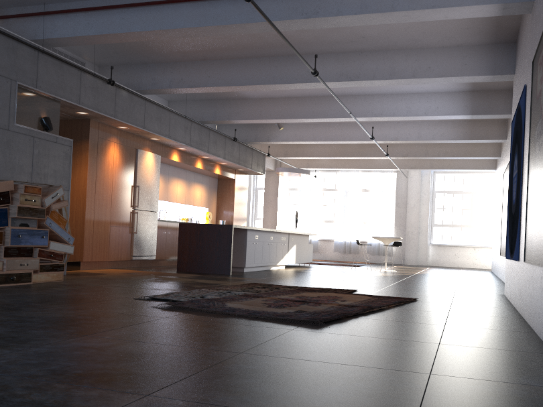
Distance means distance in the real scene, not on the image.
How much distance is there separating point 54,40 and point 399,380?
25.3 feet

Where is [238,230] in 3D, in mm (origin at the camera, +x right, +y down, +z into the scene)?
(-698, 582, 12483)

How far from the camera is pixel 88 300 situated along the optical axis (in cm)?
590

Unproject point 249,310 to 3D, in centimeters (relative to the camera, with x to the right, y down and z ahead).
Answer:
(-20, 100, 554)

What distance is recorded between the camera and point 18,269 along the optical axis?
23.9 feet

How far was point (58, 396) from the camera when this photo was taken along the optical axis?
241cm

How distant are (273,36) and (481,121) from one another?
7.55 meters

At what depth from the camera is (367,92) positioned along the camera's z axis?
507 inches

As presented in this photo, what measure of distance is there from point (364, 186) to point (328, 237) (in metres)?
2.57

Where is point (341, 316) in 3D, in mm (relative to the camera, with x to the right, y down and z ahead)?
(632, 1014, 5301)

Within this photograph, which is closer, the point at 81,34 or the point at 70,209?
the point at 81,34

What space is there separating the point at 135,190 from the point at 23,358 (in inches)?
363

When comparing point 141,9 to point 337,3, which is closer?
point 337,3

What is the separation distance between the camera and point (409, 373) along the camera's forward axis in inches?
125

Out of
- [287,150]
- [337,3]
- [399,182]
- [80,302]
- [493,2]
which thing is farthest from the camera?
[399,182]

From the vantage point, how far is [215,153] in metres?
14.8

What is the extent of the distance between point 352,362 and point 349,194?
847 inches

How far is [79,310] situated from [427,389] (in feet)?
11.0

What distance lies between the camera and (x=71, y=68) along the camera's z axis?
9433 millimetres

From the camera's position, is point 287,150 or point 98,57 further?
point 287,150

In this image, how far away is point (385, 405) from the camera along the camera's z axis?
2.50m

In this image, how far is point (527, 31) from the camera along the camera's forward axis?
7.37 metres

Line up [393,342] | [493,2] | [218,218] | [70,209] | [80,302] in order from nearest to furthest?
[393,342]
[80,302]
[493,2]
[70,209]
[218,218]
